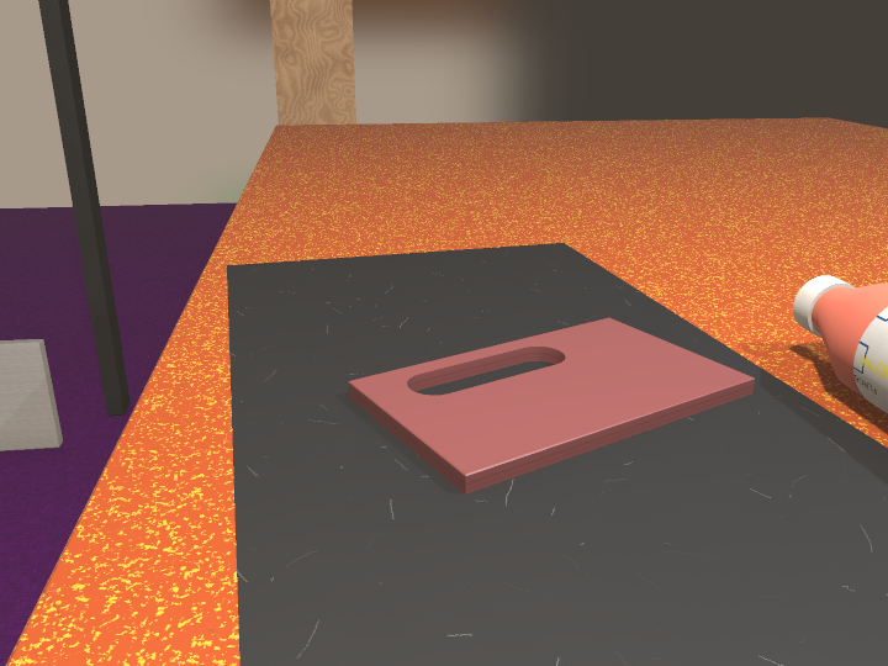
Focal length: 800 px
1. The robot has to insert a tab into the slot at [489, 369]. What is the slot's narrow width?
2.5 cm
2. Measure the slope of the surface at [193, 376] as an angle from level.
0 degrees
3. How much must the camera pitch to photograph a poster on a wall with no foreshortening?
21 degrees
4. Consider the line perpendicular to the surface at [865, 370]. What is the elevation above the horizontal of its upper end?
8 degrees
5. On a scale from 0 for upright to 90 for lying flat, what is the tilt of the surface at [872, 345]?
16 degrees
